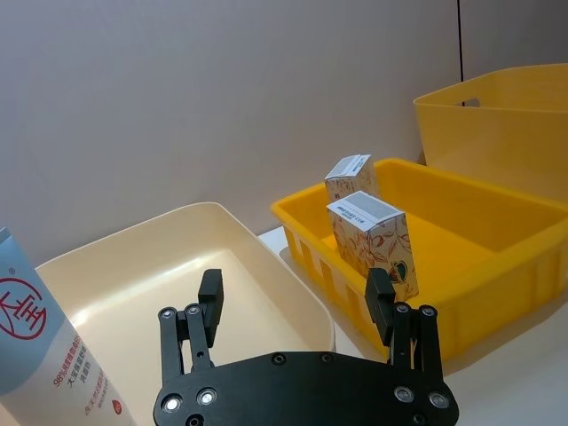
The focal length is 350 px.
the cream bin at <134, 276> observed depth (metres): 0.454
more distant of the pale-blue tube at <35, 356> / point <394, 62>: point <394, 62>
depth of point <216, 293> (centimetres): 17.1
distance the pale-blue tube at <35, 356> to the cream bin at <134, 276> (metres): 0.272
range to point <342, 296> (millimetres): 303
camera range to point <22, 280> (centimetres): 20.4
